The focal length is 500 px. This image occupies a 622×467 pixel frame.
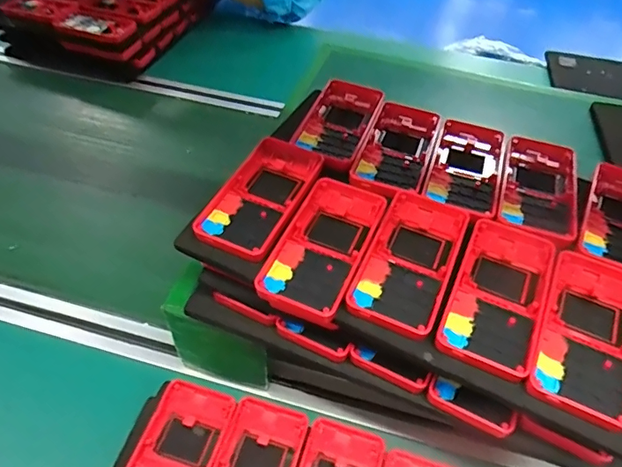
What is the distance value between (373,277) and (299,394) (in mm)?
180

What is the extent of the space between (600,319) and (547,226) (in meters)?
0.09

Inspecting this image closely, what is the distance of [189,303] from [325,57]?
0.45m

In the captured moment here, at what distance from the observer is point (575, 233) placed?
0.40 meters

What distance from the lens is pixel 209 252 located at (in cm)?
38.9

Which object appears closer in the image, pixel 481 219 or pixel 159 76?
pixel 481 219

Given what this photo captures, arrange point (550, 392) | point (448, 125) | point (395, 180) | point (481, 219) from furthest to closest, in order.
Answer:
point (448, 125)
point (395, 180)
point (481, 219)
point (550, 392)

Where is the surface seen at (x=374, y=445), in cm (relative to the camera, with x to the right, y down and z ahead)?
(5.3, 17.4, 40.8)

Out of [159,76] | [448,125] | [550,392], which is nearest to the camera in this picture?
[550,392]

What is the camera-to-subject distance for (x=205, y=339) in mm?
448

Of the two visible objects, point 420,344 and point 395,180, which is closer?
point 420,344

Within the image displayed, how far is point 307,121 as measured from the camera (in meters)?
0.48

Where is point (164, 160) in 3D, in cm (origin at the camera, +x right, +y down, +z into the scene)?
(-23.0, -11.4, 77.8)

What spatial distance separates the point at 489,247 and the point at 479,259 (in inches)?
0.58

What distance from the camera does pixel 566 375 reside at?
0.32 metres

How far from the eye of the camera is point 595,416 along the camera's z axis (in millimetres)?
302

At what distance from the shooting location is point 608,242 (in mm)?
397

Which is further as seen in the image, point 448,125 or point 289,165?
point 448,125

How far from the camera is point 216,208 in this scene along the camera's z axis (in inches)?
15.85

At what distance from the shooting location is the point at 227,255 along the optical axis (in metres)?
0.39

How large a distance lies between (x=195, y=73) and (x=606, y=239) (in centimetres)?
84.4

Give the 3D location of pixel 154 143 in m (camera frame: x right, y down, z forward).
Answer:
(-0.240, -0.139, 0.762)

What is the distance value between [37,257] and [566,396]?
614 millimetres
